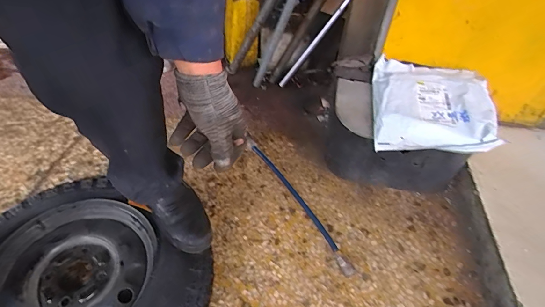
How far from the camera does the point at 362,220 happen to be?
2.766ft

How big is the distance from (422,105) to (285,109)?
461 mm

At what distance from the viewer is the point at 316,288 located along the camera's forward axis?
0.715m

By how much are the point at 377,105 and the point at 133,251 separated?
0.629 m

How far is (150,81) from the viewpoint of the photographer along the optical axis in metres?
0.399

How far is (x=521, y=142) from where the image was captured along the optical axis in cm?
103.8

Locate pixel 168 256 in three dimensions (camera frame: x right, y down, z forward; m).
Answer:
(-0.203, 0.200, 0.646)

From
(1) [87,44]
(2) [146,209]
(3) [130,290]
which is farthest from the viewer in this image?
(2) [146,209]

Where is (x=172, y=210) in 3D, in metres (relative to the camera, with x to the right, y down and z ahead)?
(-0.199, 0.113, 0.661)

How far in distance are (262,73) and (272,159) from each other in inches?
15.74

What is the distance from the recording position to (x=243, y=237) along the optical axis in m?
0.785

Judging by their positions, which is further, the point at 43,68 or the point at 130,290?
the point at 130,290

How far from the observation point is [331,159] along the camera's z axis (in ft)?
3.116

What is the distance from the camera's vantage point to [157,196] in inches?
26.15

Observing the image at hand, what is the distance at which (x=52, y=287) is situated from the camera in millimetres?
626

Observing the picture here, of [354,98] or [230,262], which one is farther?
[354,98]

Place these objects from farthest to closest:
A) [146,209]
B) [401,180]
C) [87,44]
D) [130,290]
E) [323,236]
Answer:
[401,180], [323,236], [146,209], [130,290], [87,44]

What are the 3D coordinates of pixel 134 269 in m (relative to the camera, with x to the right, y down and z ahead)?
(-0.272, 0.230, 0.657)

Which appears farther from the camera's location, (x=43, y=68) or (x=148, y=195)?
(x=148, y=195)

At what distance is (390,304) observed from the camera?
705mm

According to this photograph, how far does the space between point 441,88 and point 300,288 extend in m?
0.575

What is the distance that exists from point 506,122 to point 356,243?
655mm

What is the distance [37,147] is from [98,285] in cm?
55.2
